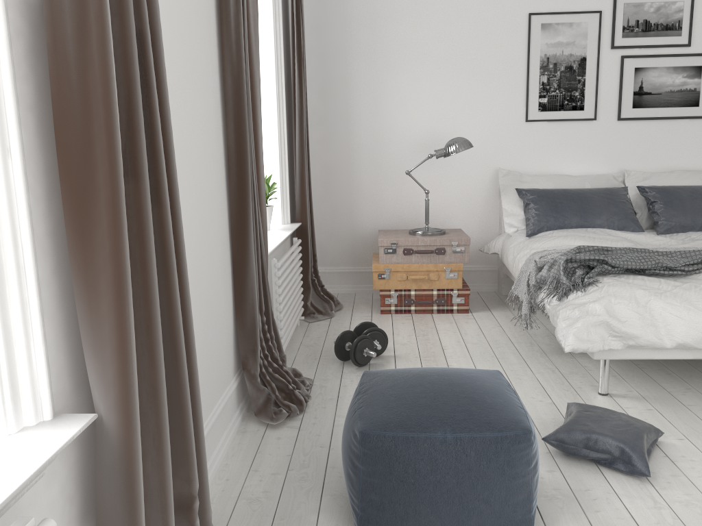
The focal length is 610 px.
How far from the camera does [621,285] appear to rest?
9.34 feet

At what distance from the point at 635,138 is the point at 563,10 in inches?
44.9

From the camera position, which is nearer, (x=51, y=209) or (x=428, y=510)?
(x=51, y=209)

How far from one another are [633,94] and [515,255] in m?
1.76

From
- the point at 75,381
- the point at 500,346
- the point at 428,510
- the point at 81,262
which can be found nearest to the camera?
the point at 81,262

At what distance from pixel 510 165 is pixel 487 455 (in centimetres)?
352

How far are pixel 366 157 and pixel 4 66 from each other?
3962mm

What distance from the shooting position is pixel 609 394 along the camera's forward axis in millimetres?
2905

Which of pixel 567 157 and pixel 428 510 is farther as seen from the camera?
pixel 567 157

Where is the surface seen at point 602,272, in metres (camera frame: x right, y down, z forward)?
(1.27, 0.05, 3.07)

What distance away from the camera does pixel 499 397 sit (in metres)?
1.92

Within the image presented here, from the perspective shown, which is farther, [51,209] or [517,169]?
[517,169]

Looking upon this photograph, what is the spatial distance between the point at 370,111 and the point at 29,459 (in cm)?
418

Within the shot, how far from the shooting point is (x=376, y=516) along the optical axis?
1.79 meters

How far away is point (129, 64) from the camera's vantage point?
1.20m

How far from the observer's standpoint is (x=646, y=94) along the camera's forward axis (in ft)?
15.5

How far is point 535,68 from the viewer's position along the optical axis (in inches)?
185

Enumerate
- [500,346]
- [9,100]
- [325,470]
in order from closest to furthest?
[9,100] < [325,470] < [500,346]

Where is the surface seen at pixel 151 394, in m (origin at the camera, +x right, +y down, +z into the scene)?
(-0.43, 0.28, 1.30)

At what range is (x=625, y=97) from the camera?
472cm

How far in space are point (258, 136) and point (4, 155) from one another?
5.82ft

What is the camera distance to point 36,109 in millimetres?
1147

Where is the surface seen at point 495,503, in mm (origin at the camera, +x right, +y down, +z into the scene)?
(414, 689, 1744)
